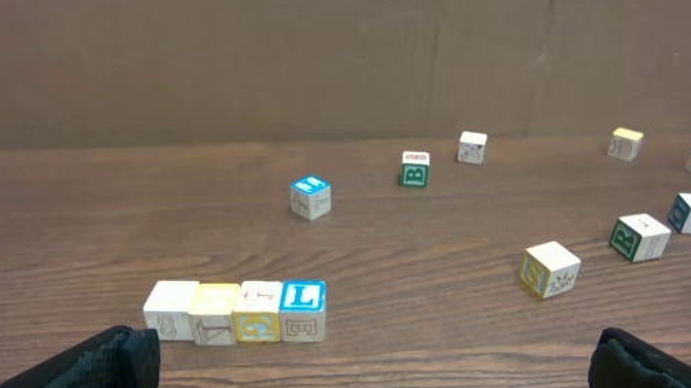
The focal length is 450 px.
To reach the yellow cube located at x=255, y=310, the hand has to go left.
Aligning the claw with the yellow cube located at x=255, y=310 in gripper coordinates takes 2.6 inches left and 4.9 inches down.
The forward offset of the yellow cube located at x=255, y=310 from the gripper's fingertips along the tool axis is 6.3 inches.
